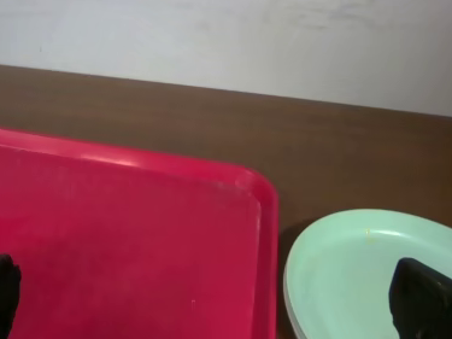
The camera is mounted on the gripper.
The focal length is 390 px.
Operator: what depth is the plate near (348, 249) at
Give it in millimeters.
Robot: 330 mm.
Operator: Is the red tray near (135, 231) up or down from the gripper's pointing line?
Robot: Down.
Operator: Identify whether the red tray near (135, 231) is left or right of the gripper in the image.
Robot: Left.
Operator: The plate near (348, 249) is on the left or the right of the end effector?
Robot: Right.
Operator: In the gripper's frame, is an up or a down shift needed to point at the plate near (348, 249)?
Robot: Down.
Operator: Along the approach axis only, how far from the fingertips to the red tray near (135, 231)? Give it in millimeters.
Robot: 204 mm.
